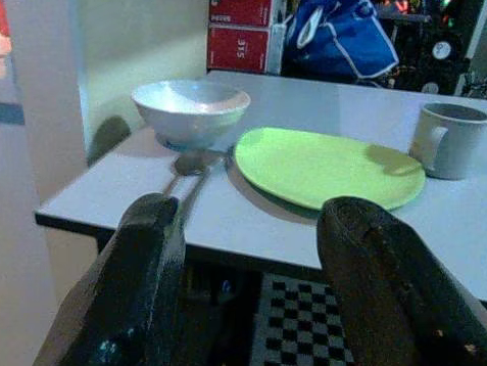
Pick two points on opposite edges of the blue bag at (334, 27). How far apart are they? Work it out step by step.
Physical size: about 24.5 cm
Opposite edges: (294, 15), (392, 46)
Size in the image = sqrt((392 - 294)^2 + (46 - 15)^2) = 103 px
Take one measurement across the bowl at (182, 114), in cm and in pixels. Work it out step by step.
Physical size: about 12.2 cm
Opposite edges: (141, 114), (242, 114)
Size in the image = 242 - 141 = 101 px
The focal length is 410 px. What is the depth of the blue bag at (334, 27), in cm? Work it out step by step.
Distance = focal length * physical size / size in the image = 410 * 24.5 / 103 = 97.5 cm
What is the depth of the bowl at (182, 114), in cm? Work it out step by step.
Distance = focal length * physical size / size in the image = 410 * 12.2 / 101 = 49.5 cm
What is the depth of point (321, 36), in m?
0.961
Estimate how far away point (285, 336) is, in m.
0.835
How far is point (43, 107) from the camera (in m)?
0.524
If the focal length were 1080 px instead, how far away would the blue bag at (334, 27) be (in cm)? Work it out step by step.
Distance = focal length * physical size / size in the image = 1080 * 24.5 / 103 = 256.9 cm
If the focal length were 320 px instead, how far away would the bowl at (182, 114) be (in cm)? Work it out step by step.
Distance = focal length * physical size / size in the image = 320 * 12.2 / 101 = 38.7 cm
